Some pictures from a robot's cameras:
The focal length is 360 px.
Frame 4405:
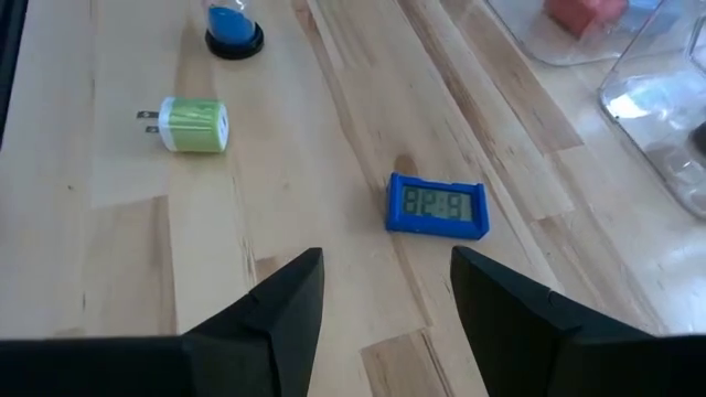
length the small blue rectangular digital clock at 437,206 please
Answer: Roughly 0.063 meters.
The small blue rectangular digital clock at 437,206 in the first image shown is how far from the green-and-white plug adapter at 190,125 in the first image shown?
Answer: Roughly 0.160 meters.
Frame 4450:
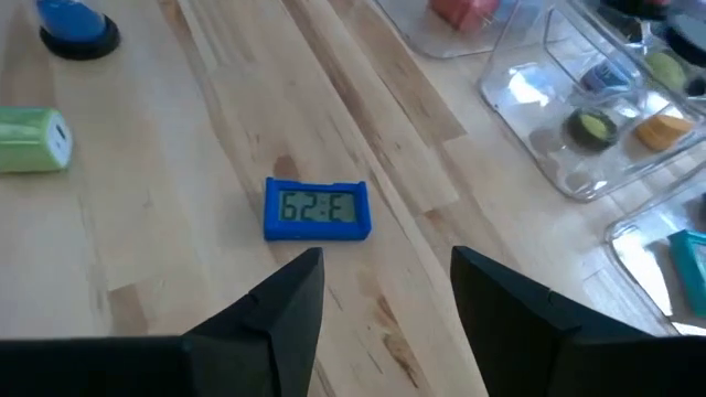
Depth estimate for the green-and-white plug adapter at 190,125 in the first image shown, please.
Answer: Roughly 0.216 meters.
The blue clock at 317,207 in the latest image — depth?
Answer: Roughly 0.214 meters.
